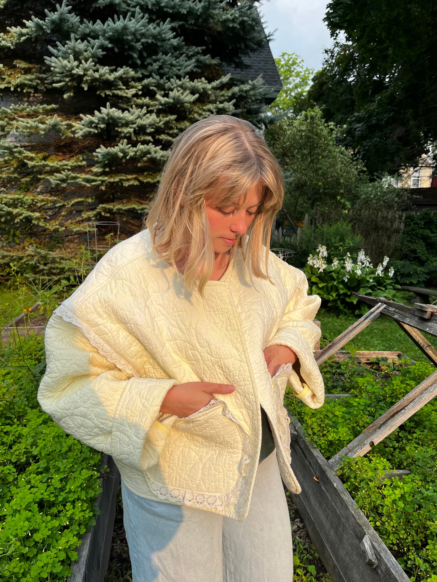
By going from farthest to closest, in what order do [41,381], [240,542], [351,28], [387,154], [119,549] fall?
1. [387,154]
2. [351,28]
3. [119,549]
4. [240,542]
5. [41,381]

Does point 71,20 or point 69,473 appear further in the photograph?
point 71,20

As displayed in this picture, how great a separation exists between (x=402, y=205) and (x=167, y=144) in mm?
7556

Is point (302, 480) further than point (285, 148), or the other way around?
point (285, 148)

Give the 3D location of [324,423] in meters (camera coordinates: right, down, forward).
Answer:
(0.77, 0.96, 2.88)

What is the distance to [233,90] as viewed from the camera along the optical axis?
23.6ft

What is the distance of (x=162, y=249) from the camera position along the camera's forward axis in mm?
1199

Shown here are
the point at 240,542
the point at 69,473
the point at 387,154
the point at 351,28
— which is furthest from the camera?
the point at 387,154

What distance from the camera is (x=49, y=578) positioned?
1.53 m

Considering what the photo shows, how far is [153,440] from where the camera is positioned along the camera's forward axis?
3.89ft

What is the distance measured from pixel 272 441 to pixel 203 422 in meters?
0.35

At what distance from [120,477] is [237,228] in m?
2.48

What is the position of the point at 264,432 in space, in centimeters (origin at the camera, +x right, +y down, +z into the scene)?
(16, 49, 137)

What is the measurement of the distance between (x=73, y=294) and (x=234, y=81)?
755 centimetres

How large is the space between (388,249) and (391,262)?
1.46ft

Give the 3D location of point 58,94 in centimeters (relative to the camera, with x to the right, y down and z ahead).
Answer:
(-305, -374, 760)

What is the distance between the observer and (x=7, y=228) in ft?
24.3

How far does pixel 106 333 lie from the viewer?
3.88 ft

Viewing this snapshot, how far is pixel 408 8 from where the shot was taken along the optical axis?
6859 mm

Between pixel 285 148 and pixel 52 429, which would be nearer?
pixel 52 429

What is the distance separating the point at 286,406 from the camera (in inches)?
128

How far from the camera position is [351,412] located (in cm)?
316

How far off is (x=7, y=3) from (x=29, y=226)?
3647mm
